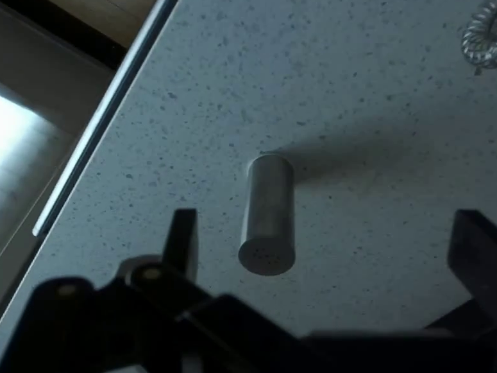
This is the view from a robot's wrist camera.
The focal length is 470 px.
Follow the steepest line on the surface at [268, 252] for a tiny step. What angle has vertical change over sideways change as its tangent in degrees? 5
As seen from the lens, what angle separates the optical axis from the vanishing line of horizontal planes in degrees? 53
